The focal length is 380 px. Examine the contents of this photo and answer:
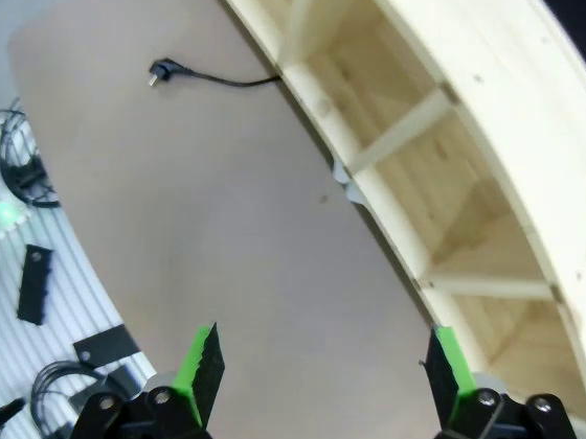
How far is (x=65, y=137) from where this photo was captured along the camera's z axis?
52.7cm

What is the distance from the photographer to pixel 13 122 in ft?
2.07

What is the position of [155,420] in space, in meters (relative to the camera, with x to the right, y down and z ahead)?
(-0.036, 0.052, 0.084)

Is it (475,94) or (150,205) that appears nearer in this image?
(475,94)

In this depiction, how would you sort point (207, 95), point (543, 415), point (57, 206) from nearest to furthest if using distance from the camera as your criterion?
point (543, 415)
point (207, 95)
point (57, 206)

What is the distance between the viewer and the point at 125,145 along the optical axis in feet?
1.78

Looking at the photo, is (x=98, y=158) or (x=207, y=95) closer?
(x=98, y=158)

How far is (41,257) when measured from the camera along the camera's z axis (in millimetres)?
617

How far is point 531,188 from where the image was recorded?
10.26 inches

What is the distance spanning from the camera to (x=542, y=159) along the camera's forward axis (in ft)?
0.87

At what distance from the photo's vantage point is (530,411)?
0.247ft

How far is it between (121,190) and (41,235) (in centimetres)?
26.4

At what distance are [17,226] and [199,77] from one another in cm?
47.2

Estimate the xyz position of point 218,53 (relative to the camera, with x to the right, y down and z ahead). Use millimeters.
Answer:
(-128, -279, 589)

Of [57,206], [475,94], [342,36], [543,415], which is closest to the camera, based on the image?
[543,415]

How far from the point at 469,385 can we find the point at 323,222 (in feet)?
1.62

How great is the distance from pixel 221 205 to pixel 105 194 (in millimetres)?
182

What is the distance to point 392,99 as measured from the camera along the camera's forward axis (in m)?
0.55

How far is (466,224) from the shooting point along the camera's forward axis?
54.6 cm

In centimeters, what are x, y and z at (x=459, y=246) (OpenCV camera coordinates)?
(25.5, 4.0, 54.1)

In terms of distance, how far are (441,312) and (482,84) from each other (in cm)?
36.2

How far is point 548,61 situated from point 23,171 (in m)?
0.85

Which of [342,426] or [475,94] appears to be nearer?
[475,94]
